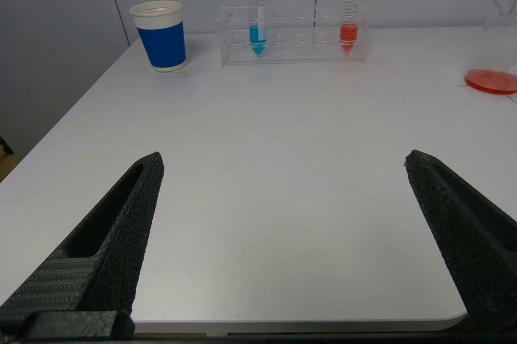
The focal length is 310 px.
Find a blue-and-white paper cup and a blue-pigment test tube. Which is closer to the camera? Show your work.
Blue-and-white paper cup: pixel (157, 15), depth ≈ 43.9 cm
Blue-pigment test tube: pixel (259, 19), depth ≈ 49.5 cm
Depths: 43.9 < 49.5
Closer: blue-and-white paper cup
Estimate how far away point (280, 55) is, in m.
0.529
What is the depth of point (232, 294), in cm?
22.1
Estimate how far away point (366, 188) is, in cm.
29.4
